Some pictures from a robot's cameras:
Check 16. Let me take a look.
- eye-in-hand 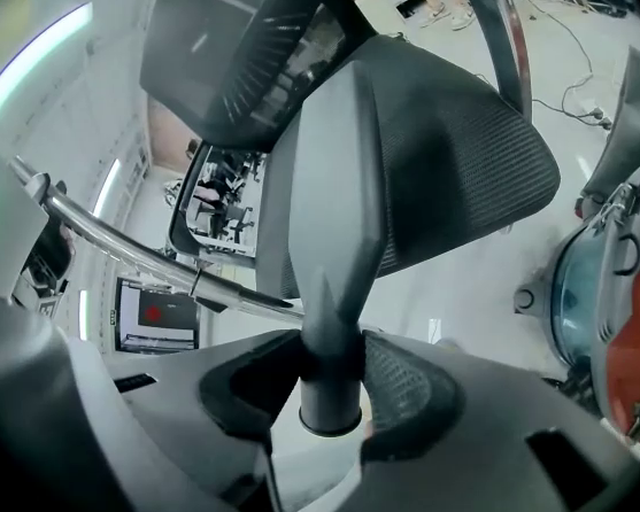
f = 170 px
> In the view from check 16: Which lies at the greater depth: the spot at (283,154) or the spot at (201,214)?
spot at (201,214)
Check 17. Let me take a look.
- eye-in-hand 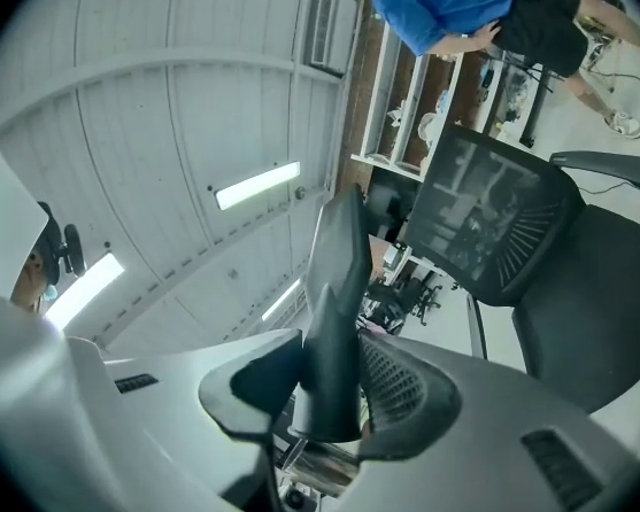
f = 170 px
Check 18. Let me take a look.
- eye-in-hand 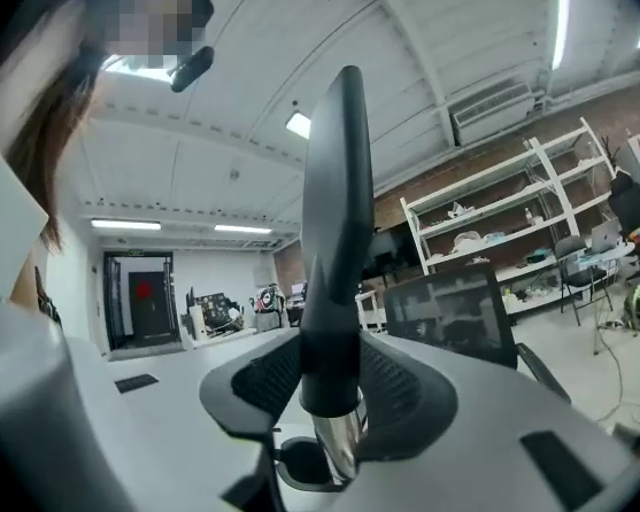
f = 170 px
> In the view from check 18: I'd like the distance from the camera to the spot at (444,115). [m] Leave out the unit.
1.63
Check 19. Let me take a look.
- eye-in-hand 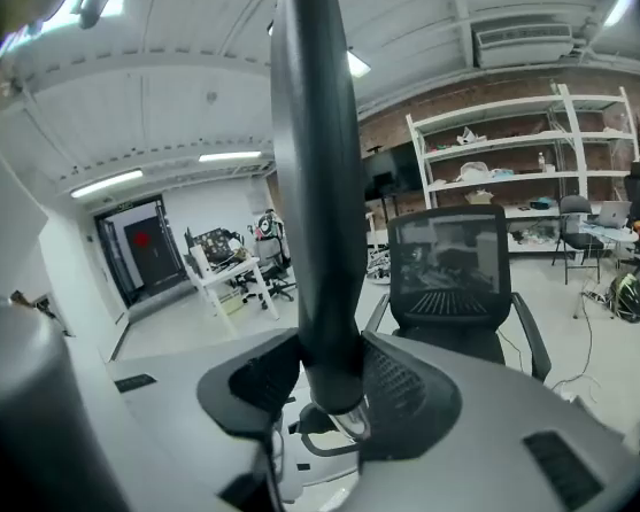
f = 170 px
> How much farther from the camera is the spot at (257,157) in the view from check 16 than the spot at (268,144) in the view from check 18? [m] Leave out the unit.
0.35
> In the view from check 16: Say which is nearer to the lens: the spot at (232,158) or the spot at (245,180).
spot at (232,158)
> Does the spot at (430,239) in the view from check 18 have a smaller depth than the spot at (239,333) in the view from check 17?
yes
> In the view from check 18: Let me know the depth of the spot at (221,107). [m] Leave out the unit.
1.36
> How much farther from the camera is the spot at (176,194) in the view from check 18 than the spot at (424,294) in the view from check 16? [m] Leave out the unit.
1.95
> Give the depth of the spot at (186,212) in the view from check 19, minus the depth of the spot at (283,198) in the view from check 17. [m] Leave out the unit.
1.17
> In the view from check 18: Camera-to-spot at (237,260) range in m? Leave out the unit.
5.43
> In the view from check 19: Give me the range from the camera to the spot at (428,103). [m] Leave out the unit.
1.91
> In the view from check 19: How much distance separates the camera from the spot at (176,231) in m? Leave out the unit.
4.03
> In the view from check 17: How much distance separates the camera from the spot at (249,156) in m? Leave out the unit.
2.01
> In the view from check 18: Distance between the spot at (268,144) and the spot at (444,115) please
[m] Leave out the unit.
2.48
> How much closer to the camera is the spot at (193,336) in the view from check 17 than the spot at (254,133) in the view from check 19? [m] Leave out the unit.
0.61
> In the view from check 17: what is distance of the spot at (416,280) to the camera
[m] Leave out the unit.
2.53
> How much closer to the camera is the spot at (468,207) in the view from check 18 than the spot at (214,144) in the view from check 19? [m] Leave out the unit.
0.72
